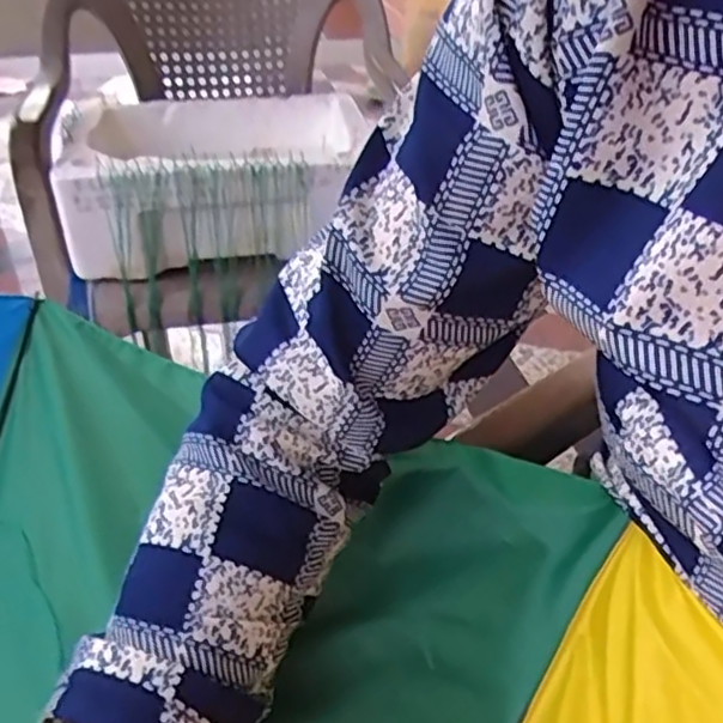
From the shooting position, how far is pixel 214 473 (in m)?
0.296

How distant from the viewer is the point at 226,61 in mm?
1080

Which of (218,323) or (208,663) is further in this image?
(218,323)

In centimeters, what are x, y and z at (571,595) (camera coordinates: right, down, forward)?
(9.3, 10.4, 33.6)

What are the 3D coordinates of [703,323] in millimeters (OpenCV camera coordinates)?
(92, -10, 203)

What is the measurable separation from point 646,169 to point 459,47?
0.079 meters

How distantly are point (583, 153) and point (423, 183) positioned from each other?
0.199 ft

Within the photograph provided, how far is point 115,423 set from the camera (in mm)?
414

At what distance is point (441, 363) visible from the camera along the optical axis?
0.296 meters

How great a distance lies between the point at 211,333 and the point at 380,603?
604 mm

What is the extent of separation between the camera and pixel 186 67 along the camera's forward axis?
1.086 metres

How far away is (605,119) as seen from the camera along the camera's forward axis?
0.690 ft

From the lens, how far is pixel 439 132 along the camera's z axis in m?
0.263

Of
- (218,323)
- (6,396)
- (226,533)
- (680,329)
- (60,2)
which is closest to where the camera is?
(680,329)

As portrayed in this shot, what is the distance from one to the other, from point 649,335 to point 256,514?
159 millimetres

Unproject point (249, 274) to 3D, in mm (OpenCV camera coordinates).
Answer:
(-135, -105, 914)

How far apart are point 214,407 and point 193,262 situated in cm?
62.4

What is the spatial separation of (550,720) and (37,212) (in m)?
0.787

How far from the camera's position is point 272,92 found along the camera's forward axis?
108.9 centimetres

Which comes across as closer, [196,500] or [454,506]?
[196,500]

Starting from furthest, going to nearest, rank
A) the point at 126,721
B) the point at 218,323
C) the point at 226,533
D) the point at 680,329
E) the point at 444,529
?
the point at 218,323 > the point at 444,529 > the point at 226,533 > the point at 126,721 > the point at 680,329

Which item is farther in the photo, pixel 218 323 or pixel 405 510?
pixel 218 323

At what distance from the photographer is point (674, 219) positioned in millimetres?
204
